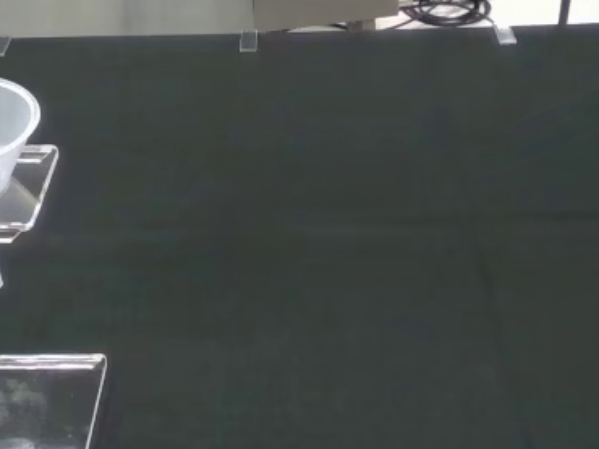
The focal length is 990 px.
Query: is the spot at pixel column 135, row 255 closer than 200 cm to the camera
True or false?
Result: true
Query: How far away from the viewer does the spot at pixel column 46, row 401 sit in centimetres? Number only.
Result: 65
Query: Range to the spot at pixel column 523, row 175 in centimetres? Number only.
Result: 86
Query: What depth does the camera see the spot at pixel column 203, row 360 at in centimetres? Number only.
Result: 68
